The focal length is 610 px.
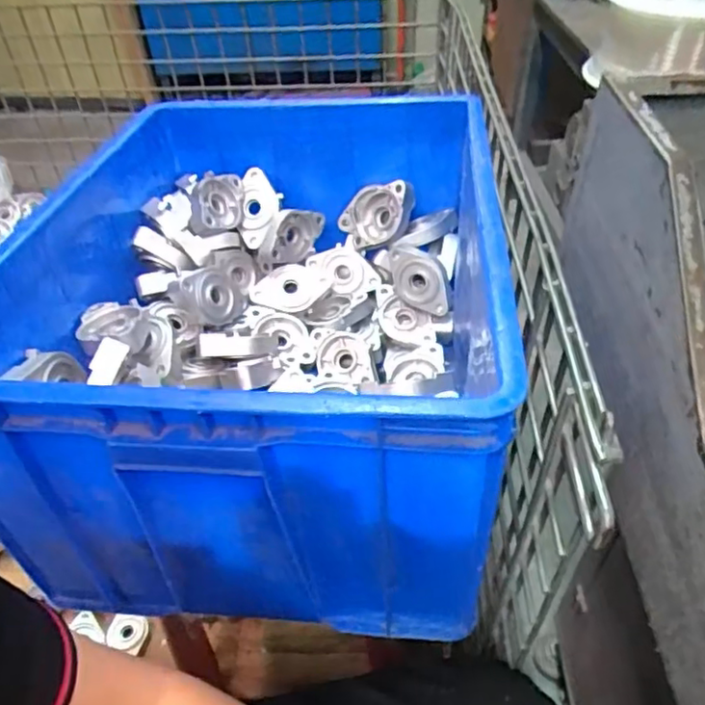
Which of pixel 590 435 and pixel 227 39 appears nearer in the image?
pixel 590 435

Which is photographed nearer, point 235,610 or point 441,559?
point 441,559

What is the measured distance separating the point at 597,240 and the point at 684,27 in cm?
97.1

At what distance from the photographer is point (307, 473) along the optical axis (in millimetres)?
404

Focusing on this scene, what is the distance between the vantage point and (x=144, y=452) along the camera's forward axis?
1.249 feet

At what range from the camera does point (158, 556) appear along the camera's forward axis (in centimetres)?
49.3

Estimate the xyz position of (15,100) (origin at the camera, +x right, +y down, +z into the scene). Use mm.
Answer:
(-645, -482, 1172)

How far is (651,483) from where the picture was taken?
16.73 inches

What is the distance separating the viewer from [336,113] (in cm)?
73.2

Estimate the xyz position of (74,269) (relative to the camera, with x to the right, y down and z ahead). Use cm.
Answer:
(-28.8, -8.6, 63.5)

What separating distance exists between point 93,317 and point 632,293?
1.582 feet

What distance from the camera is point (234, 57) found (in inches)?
43.05

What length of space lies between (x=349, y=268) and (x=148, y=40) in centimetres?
63.6

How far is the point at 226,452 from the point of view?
375mm

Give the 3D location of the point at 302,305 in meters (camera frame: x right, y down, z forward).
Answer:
(-0.061, -0.058, 0.754)

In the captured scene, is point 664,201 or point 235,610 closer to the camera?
point 664,201

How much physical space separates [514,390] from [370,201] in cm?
48.4

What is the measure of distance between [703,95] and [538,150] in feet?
5.78

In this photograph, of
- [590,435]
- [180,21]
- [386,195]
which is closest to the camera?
[590,435]

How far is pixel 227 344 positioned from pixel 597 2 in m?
1.71

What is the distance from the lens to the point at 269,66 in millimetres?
1106

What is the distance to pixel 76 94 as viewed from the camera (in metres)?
1.15

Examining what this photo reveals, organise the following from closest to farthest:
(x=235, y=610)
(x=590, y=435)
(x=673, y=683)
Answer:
(x=590, y=435) → (x=673, y=683) → (x=235, y=610)
